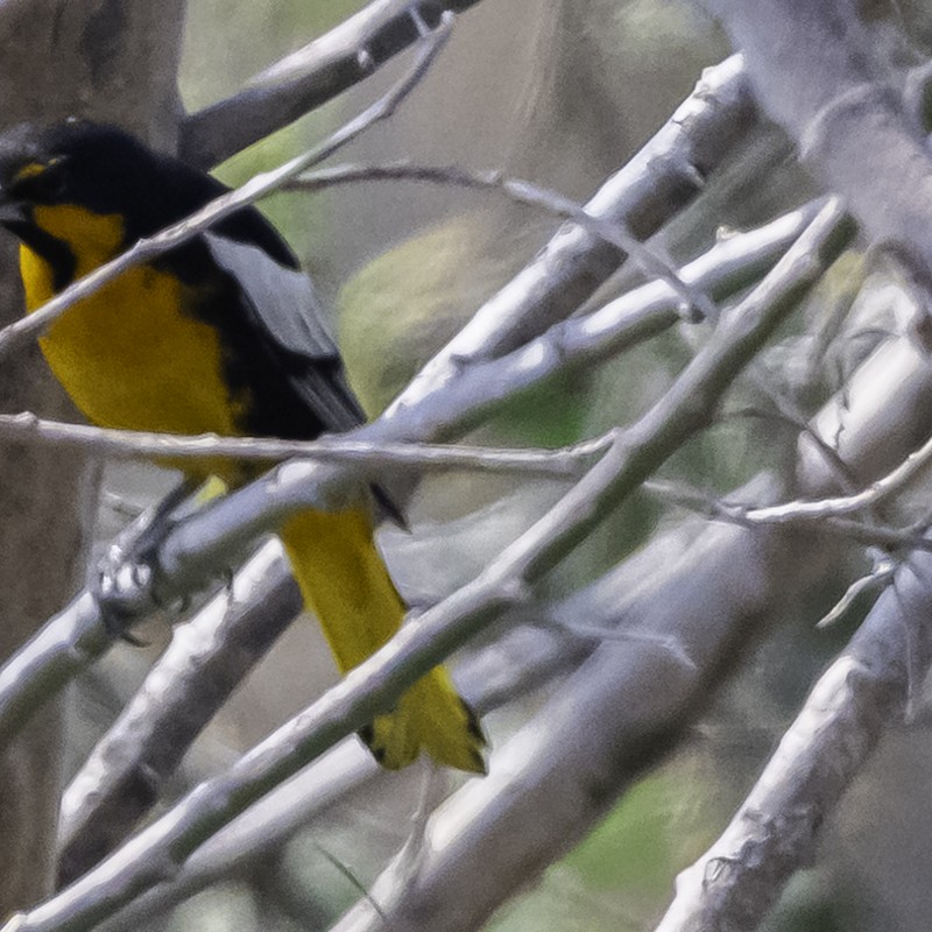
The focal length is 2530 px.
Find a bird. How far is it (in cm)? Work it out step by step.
Location: (205, 369)
Endpoints: (26, 124), (485, 765)
Size in pixels = sqrt((485 - 26)^2 + (765 - 124)^2) = 788 px
Real size: about 22.2 cm
Depth = focal length * real size / size in pixels = 2530 * 22.2 / 788 = 71.3 cm
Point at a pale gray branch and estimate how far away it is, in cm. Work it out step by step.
Location: (519, 317)
Endpoints: (65, 860), (748, 105)
Size in pixels = sqrt((748 - 65)^2 + (860 - 105)^2) = 1018 px
Real size: about 28.3 cm
Depth = focal length * real size / size in pixels = 2530 * 28.3 / 1018 = 70.3 cm
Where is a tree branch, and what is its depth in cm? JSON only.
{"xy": [256, 516], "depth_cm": 56.0}
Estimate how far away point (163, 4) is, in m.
0.669
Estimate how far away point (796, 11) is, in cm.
38.2
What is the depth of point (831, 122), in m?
0.380
